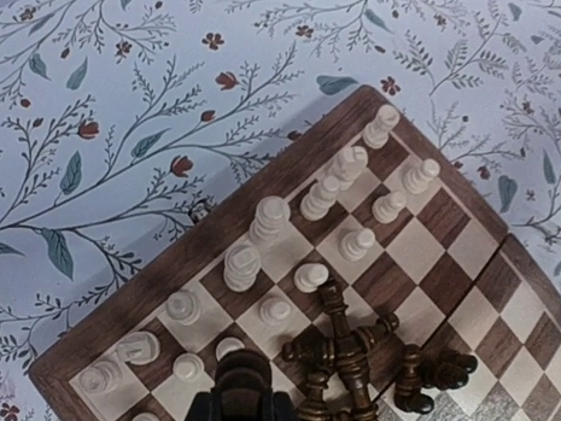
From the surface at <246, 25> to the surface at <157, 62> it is 0.078 m.
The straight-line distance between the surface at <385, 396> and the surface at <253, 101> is 0.212 m.
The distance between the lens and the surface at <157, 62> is 0.286 m.
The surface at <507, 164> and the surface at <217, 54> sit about 0.247 m from each other.
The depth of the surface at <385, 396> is 0.215 m.
